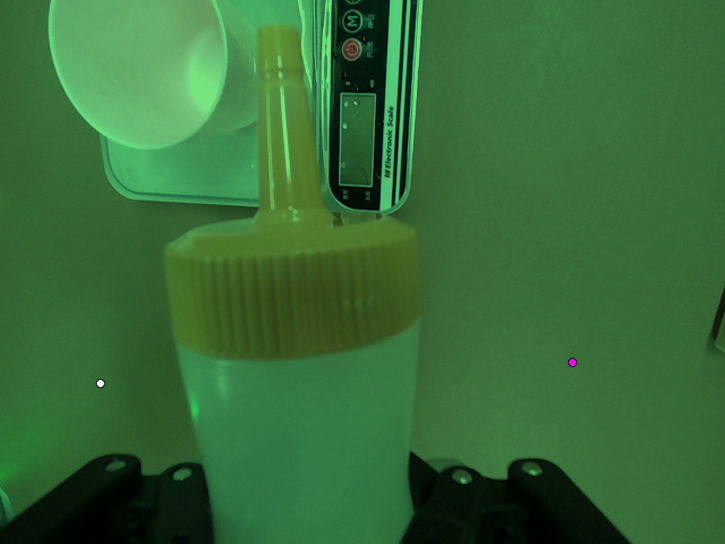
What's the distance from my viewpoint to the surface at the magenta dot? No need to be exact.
307 millimetres.

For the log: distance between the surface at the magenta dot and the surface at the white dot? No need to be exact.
400 millimetres.

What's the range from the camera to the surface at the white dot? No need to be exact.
397 millimetres.

